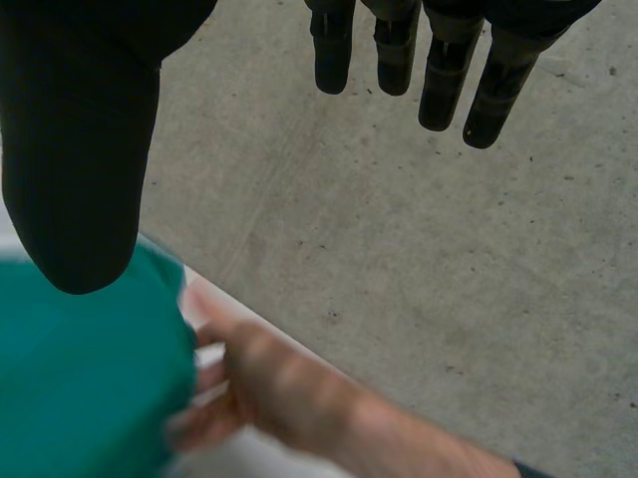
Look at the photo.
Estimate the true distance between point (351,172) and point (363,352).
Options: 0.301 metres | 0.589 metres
0.301 metres
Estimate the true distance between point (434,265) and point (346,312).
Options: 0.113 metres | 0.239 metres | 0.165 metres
0.165 metres
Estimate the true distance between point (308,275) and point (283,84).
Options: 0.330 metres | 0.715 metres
0.330 metres
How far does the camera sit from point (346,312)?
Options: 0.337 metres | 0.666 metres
0.666 metres
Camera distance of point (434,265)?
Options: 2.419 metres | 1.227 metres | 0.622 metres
0.622 metres
